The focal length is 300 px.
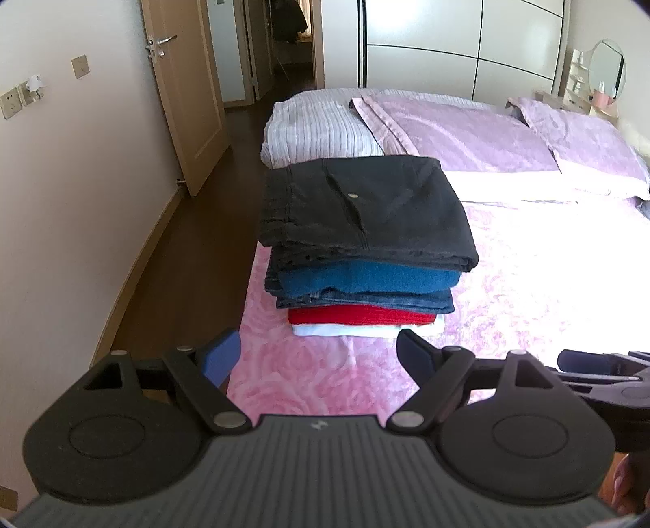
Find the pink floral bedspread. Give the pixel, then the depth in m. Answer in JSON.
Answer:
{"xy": [308, 377], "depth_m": 0.441}

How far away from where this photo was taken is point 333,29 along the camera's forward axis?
1.574 metres

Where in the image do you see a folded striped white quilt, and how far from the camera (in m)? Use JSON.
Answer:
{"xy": [317, 134], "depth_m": 0.782}

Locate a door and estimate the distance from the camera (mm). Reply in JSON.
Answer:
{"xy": [183, 94], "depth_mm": 1417}

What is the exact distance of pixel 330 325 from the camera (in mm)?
482

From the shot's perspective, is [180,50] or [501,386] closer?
[501,386]

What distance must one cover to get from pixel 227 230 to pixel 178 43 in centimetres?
113.9

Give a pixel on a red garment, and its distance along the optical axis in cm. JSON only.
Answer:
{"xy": [358, 316], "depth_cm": 45.8}

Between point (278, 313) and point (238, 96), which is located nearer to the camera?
point (278, 313)

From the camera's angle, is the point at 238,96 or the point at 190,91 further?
the point at 238,96

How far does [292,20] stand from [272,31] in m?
0.305

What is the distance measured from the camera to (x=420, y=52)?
1.642 metres

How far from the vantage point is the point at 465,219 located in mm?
395

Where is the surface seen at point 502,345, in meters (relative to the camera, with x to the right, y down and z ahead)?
(0.337, 0.156, 0.468)

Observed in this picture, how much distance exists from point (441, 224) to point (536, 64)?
2.428 metres

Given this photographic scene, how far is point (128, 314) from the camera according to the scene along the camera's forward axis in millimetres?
1163

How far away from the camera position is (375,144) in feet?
2.571

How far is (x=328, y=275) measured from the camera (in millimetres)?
399

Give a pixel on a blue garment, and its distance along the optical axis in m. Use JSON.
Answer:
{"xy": [365, 278], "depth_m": 0.396}

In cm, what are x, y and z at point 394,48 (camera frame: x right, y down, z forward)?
(51.4, -143.8, 165.0)

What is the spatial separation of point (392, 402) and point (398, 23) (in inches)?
84.55

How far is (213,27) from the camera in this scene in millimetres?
2207
